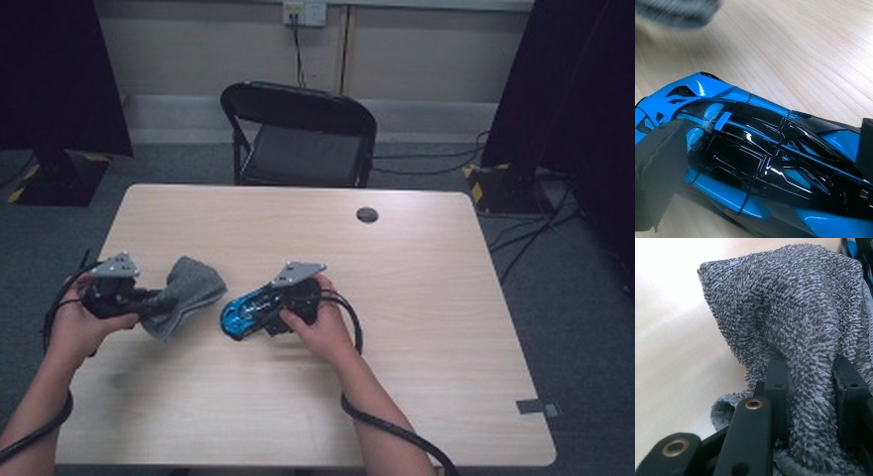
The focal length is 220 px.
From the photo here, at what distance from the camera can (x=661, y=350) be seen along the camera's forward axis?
0.196 m

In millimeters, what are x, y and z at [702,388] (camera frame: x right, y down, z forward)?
(-39, 25, 177)

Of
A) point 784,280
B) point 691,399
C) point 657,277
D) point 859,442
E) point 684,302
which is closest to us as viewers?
point 859,442

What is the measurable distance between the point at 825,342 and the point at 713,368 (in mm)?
127

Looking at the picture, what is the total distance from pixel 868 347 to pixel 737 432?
0.215ft

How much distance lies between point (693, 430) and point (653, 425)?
0.093 ft

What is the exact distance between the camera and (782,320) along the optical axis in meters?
0.083

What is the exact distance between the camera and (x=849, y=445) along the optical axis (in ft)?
0.218

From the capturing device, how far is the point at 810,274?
0.287 feet

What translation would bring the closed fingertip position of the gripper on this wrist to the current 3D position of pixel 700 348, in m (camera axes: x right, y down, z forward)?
(-0.071, -0.015, 0.085)

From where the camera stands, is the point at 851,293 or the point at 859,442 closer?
the point at 859,442

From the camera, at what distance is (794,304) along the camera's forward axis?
81 millimetres

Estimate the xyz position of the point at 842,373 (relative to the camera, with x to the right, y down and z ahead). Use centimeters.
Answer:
(3.0, 0.6, 6.9)

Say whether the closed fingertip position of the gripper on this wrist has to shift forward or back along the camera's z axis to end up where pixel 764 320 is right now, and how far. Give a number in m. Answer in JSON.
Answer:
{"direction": "back", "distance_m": 0.021}

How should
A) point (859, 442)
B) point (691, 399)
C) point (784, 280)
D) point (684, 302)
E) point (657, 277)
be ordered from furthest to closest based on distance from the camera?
point (657, 277) > point (684, 302) > point (691, 399) > point (784, 280) > point (859, 442)

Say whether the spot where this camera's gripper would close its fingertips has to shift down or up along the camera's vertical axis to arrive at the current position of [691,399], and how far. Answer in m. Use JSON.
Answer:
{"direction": "down", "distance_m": 0.025}

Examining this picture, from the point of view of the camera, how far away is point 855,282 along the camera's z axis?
9.7cm

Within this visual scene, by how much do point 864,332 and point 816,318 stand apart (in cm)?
2.9

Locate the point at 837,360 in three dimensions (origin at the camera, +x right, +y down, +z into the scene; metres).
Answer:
(0.032, 0.001, 0.077)

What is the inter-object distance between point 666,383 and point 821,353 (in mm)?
143

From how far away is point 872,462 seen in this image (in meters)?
0.057

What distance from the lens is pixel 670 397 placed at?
0.174 meters

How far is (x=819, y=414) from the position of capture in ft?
0.217

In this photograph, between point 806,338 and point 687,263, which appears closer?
point 806,338

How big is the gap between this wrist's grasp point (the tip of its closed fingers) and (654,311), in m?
0.168

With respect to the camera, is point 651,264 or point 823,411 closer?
point 823,411

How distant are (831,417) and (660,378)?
0.151 m
